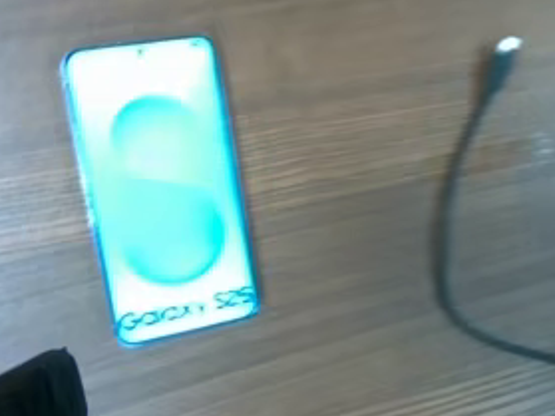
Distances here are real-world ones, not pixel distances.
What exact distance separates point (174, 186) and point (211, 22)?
0.085m

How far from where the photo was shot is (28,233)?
0.335 metres

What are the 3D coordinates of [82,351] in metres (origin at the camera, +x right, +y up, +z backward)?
(-0.092, -0.069, -0.344)

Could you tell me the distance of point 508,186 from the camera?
1.207 ft

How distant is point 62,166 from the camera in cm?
33.3

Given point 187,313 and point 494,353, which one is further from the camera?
point 494,353

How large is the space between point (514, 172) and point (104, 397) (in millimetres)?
251

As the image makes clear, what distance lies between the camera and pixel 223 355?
1.162 ft

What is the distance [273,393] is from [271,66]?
174 mm

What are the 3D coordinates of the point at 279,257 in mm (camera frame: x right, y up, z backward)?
(2, -26, -353)

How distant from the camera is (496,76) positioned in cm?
35.6

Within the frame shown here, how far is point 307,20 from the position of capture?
34.1 cm

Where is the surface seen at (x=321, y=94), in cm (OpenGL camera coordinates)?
(2.4, 6.1, -34.6)

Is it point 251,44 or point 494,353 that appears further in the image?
point 494,353

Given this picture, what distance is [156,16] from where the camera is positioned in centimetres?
33.1

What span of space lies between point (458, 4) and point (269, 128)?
130mm

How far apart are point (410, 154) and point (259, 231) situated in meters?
0.093

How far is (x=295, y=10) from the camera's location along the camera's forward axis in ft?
1.115

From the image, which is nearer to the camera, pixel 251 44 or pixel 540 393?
pixel 251 44

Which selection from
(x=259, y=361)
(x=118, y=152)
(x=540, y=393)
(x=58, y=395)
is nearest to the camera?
(x=58, y=395)

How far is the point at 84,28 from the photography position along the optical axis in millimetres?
327

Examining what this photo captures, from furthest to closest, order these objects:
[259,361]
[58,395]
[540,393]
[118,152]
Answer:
[540,393], [259,361], [118,152], [58,395]

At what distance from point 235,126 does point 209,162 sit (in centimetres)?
2.4
